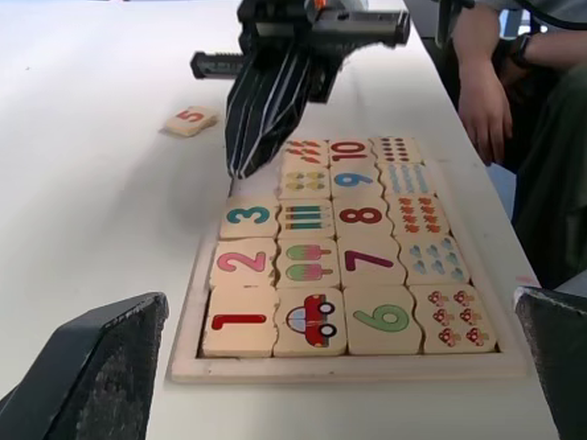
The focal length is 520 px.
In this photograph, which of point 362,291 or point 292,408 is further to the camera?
point 362,291

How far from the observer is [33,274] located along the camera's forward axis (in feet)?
0.812

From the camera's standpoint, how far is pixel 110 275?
24.5cm

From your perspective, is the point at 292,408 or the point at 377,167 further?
the point at 377,167

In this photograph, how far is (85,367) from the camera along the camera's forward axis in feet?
0.214

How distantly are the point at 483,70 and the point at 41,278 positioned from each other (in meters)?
0.844

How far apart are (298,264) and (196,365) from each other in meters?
0.069

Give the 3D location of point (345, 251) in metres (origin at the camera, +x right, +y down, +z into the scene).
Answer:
(0.025, 0.015, 0.248)

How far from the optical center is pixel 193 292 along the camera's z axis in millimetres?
231

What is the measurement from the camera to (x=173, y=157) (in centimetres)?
34.5

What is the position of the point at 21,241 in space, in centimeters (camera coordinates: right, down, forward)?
(-14.2, 1.1, 27.0)

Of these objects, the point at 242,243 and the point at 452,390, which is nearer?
the point at 452,390

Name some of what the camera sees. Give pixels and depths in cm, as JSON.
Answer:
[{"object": "seated person", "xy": [586, 107], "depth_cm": 79.4}]

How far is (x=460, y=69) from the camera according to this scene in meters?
0.928

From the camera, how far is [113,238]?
27.0cm

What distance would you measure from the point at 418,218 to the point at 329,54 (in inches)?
3.77

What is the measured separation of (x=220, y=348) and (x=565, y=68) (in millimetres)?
884

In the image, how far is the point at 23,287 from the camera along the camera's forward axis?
23.9 centimetres
